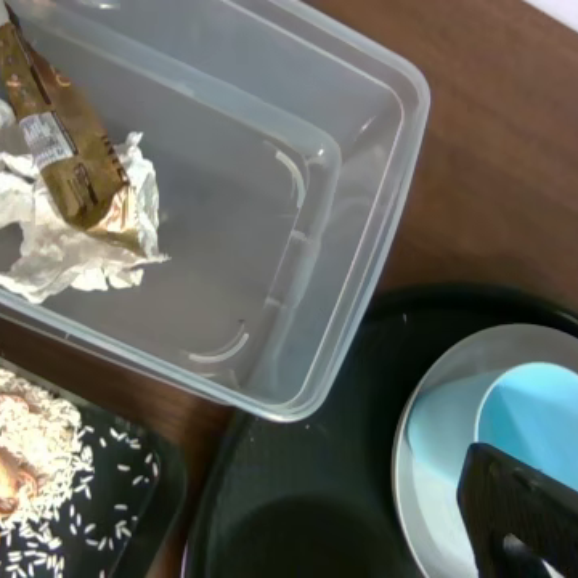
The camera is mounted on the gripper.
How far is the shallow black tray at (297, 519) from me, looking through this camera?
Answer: Roughly 30.8 cm
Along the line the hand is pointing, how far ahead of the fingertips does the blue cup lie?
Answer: Roughly 15.6 cm
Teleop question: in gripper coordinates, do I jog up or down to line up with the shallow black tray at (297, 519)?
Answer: Down
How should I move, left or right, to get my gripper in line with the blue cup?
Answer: Right
